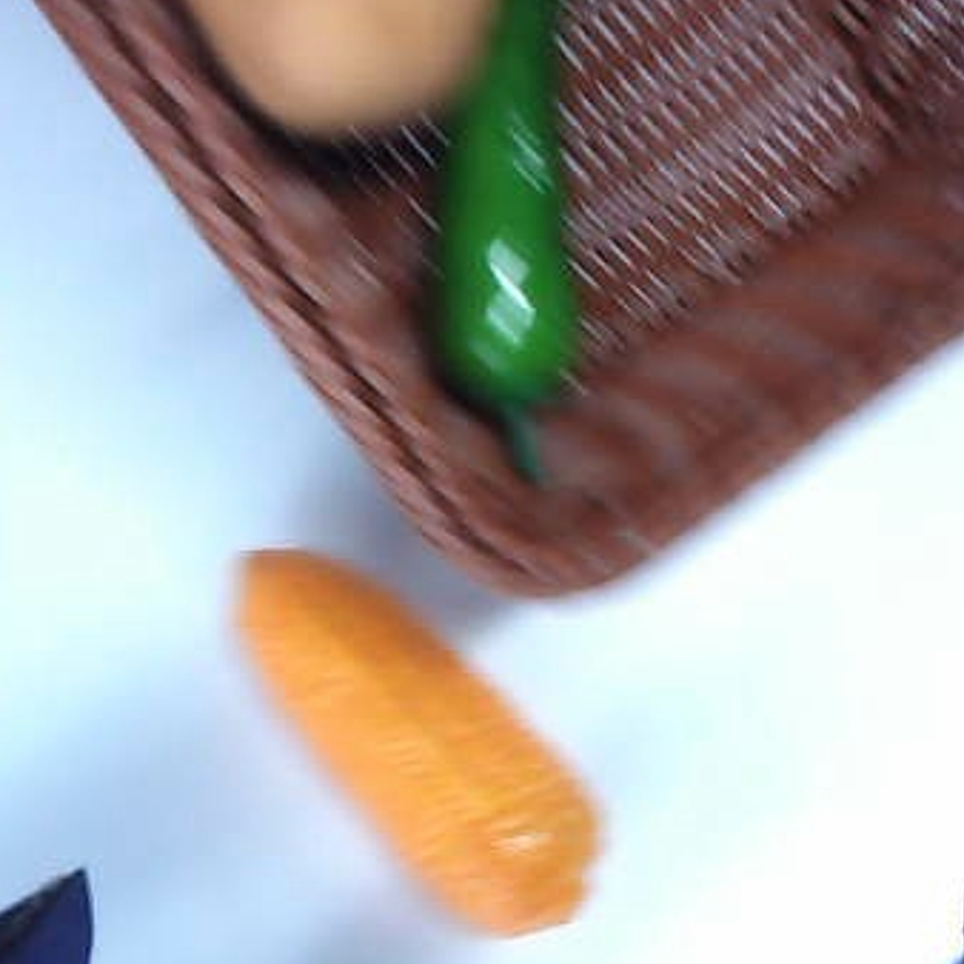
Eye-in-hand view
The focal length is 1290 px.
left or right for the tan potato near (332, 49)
left
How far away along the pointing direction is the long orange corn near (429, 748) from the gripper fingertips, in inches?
6.9 in
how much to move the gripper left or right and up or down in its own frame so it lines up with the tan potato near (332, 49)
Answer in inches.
left: 1.8 in / up: 3.8 in
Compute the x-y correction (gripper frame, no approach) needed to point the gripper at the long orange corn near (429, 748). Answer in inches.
left: 1.0 in / down: 2.5 in
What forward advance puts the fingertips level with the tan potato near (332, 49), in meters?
0.201 m
